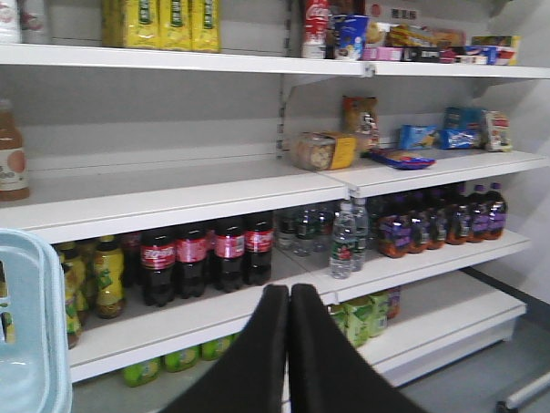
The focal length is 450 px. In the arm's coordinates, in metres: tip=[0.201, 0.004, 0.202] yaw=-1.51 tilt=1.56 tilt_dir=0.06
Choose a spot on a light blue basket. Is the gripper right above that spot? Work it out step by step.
Light blue basket: at (35, 377)
Spot straight below the gripper: below the picture
Offset right in the picture: about -0.177 m
Offset up in the picture: about 0.174 m
Picture right, in the arm's axes = (cos(yaw), sin(yaw)) = (cos(-1.51), sin(-1.51)) = (0.061, -0.998)
Picture up, in the arm's axes = (-sin(yaw), cos(yaw)) = (0.998, 0.061)
Move = offset right * picture right + offset up * picture up = -0.177 * (0.061, -0.998) + 0.174 * (0.998, 0.061) = (0.163, 0.187) m
Goal = tip + move = (0.201, 0.004) + (0.163, 0.187) = (0.364, 0.191) m
Distance to move = sqrt(0.163^2 + 0.187^2) = 0.248 m
Lined up (within 0.02 m)? 0.248 >= 0.02, so no
